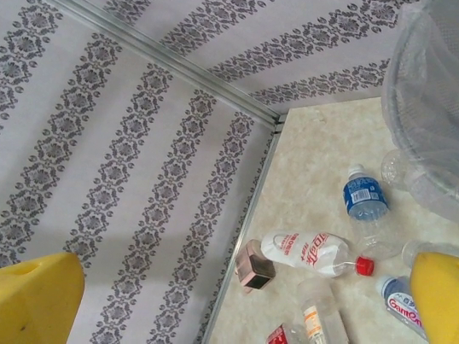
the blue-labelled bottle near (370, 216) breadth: 0.06 meters
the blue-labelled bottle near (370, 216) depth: 0.52 meters
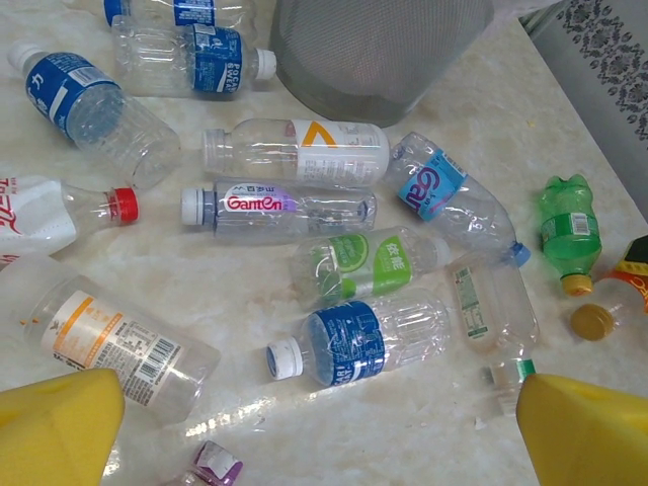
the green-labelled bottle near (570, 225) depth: 0.48 meters
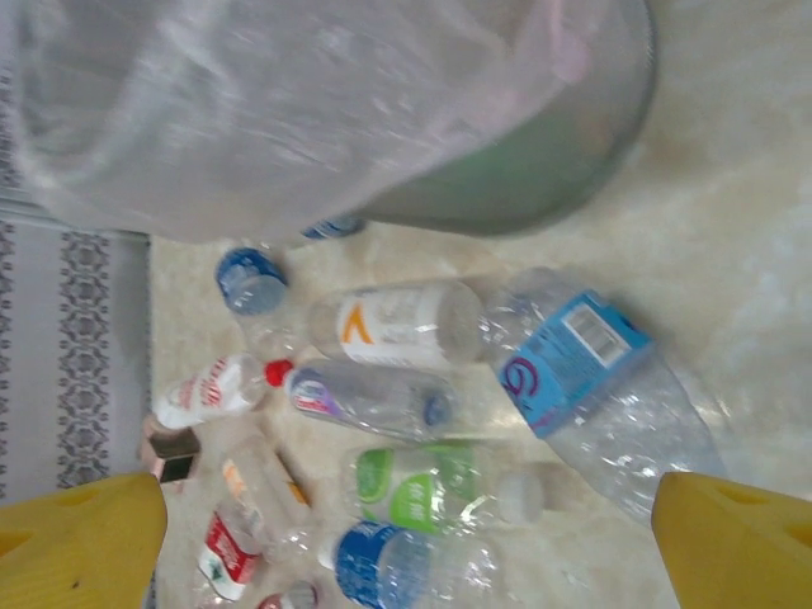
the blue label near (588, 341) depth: 0.29 meters
